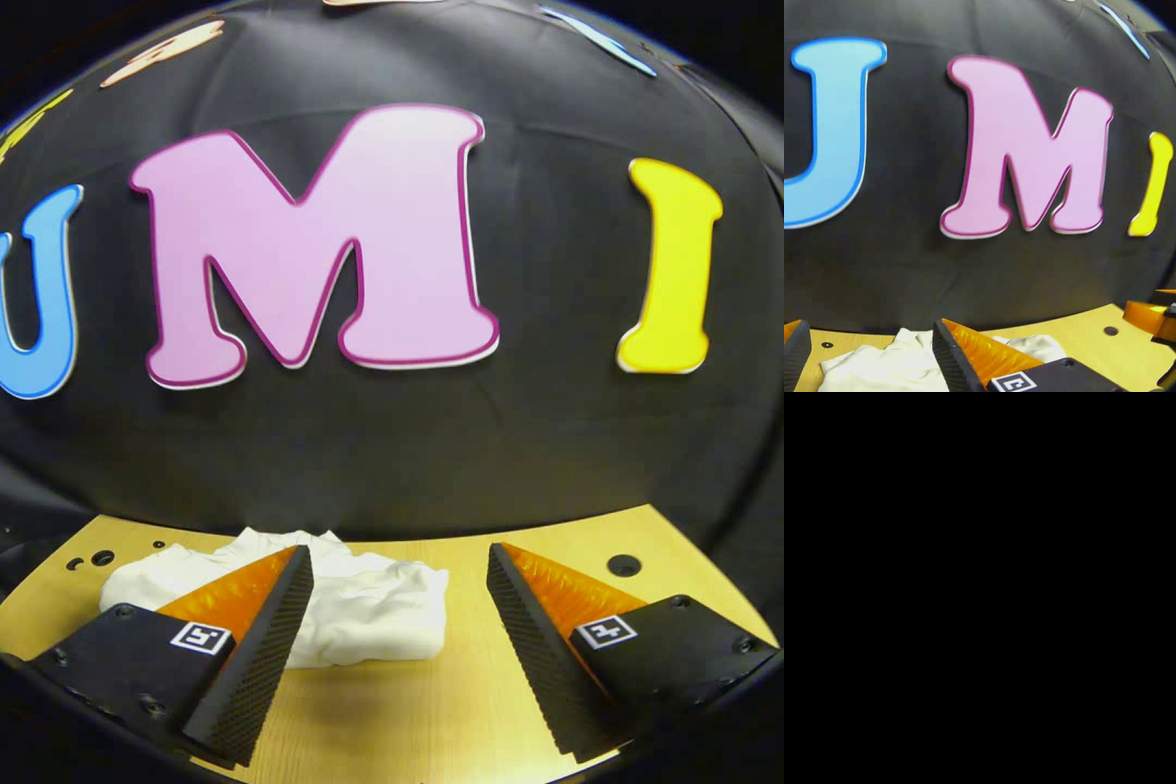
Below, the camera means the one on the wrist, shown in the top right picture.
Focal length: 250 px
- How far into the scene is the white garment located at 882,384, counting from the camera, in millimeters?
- about 284 mm
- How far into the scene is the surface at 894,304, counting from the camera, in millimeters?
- about 395 mm
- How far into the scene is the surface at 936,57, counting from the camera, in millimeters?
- about 302 mm
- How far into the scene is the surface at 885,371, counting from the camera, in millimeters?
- about 321 mm
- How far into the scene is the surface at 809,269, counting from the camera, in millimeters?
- about 309 mm
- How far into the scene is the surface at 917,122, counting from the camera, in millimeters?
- about 307 mm
